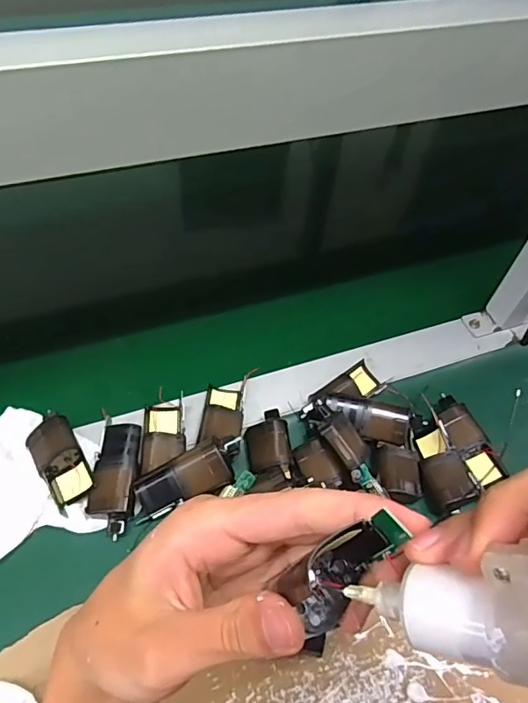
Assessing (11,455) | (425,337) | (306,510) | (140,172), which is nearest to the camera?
(306,510)

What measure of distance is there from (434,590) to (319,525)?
0.045 metres

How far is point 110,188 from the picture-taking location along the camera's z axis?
840 millimetres

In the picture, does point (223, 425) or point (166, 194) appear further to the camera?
point (166, 194)

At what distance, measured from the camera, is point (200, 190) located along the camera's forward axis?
84.9 centimetres

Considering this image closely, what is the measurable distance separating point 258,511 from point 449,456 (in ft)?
0.987

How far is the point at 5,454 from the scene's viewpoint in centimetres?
42.0

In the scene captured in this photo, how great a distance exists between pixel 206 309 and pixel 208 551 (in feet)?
2.365

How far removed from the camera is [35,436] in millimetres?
434

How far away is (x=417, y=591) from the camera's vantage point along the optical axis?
0.473 feet

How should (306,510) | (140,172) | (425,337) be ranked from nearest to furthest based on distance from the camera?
(306,510) < (425,337) < (140,172)

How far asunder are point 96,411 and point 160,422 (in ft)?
2.020

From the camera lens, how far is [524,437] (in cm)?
48.3

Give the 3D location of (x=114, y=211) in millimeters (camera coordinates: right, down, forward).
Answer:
(-256, -239, 849)

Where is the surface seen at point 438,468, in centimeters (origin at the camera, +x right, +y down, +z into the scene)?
(15.1, 10.2, 43.2)

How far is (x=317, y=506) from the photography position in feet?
0.581

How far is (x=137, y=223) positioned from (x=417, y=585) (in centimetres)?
81.6

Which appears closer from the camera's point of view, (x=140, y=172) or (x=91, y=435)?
(x=91, y=435)

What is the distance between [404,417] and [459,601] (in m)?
0.317

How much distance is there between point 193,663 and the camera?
172 mm

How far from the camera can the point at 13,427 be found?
43.6cm

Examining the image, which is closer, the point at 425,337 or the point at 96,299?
the point at 425,337

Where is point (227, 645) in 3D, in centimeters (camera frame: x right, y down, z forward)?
(-1.3, 10.1, 17.1)
